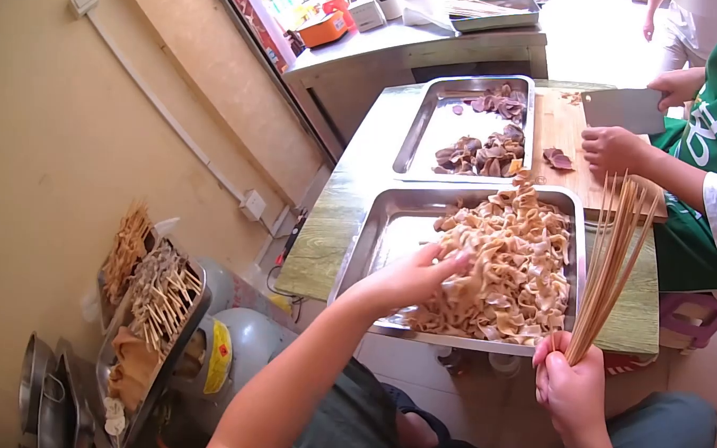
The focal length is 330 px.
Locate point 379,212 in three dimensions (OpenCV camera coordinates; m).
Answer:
(0.035, -0.020, 0.555)

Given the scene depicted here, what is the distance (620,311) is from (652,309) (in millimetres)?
52

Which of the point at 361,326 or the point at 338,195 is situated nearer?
the point at 361,326

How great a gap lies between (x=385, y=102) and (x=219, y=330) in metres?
0.67

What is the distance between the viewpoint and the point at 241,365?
1.799 feet

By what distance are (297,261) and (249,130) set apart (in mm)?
758

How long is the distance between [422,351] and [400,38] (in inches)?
40.95

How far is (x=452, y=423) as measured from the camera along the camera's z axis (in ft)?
2.54

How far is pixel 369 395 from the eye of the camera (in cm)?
49.2

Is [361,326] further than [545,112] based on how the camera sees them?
No

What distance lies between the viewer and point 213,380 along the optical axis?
0.49m

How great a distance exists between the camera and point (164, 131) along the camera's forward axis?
899mm

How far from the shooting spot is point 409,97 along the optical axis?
78.7 cm

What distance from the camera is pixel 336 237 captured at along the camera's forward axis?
60.7 centimetres

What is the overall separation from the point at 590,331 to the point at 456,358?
551mm

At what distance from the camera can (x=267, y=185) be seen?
4.198 ft

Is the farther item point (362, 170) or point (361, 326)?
point (362, 170)

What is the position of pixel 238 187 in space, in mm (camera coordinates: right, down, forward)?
(-456, -142, 1169)

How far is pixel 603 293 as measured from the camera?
0.738 ft

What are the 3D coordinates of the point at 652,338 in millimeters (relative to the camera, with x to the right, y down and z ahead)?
(371, 143, 268)

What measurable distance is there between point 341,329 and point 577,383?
9.79 inches
